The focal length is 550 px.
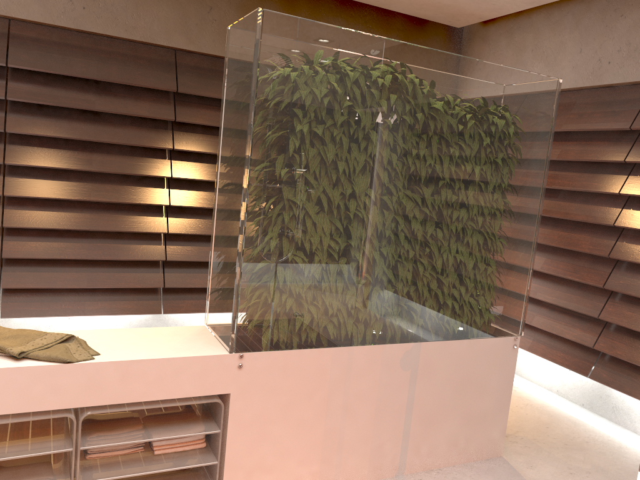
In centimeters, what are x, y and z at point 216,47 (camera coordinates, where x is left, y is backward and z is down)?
(71, -380, -132)

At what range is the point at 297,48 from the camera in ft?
6.32

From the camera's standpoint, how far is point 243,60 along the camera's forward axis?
1961 millimetres

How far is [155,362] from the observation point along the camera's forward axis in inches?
74.1

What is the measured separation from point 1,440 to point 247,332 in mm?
866

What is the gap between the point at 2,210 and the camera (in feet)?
11.1

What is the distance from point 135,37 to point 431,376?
2776 mm

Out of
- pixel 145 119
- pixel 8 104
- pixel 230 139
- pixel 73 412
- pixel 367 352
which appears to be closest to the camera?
pixel 73 412

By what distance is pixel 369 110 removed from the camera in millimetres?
2088

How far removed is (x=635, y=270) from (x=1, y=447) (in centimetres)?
325

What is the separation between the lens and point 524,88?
7.89 feet

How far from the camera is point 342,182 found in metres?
2.09

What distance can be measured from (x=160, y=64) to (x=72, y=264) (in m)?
1.44

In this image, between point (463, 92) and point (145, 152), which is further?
point (145, 152)

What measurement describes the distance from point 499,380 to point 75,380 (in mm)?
1854

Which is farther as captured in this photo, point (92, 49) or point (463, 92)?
point (92, 49)

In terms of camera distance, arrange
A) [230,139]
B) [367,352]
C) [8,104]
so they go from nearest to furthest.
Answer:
[230,139], [367,352], [8,104]

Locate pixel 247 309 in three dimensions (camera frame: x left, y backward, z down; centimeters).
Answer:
(26, -200, 25)

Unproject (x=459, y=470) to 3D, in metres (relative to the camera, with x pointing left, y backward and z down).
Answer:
(-0.64, -2.54, 1.06)

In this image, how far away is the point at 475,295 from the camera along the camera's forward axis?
8.10ft

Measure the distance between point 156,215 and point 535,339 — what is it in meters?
2.74

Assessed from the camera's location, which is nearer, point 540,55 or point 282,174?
point 282,174

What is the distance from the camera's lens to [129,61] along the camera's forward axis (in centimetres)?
357
